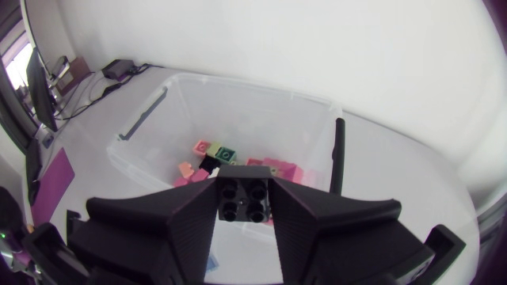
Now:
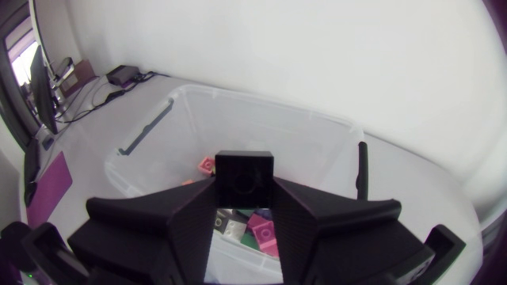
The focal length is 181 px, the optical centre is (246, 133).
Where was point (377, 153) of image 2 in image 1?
[366, 134]
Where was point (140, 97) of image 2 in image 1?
[136, 89]
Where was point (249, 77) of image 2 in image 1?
[240, 64]
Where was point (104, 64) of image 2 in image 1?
[98, 60]
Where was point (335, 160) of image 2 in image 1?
[318, 137]
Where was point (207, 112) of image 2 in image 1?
[198, 98]
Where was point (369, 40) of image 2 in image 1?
[353, 26]
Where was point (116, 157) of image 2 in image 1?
[116, 142]
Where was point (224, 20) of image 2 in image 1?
[214, 11]
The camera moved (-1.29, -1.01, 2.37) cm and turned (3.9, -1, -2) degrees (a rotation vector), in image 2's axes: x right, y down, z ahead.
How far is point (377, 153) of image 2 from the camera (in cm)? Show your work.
In image 1: (366, 134)
Lens distortion: too large to triangulate
Depth ≈ 36.8 cm
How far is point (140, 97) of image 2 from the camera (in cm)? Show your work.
In image 1: (136, 89)
Lens distortion: too large to triangulate
Depth ≈ 61.0 cm
